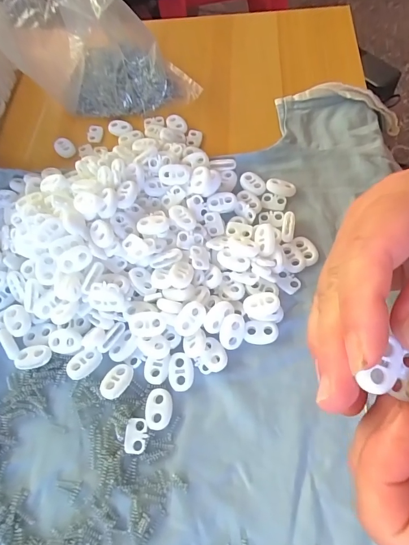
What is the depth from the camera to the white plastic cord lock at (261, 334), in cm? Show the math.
Edges: (244, 332), (278, 332)
Actual size across the view ≈ 2.1 cm
Apparent size = 278 - 244 = 34 px
Focal length ≈ 350 px
Depth = focal length × actual size / apparent size = 350 × 2.1 / 34 = 21.6 cm
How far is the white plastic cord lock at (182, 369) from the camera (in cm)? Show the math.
Edges: (181, 352), (181, 392)
Actual size across the view ≈ 2.4 cm
Apparent size = 392 - 352 = 40 px
Depth = focal length × actual size / apparent size = 350 × 2.4 / 40 = 21.0 cm
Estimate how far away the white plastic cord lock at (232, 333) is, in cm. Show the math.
Edges: (231, 313), (231, 350)
Actual size across the view ≈ 2.2 cm
Apparent size = 350 - 313 = 37 px
Depth = focal length × actual size / apparent size = 350 × 2.2 / 37 = 20.8 cm
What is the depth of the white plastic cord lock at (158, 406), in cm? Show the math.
Edges: (161, 388), (155, 430)
Actual size across the view ≈ 2.5 cm
Apparent size = √((161 - 155)² + (430 - 388)²) = 42 px
Depth = focal length × actual size / apparent size = 350 × 2.5 / 42 = 20.8 cm
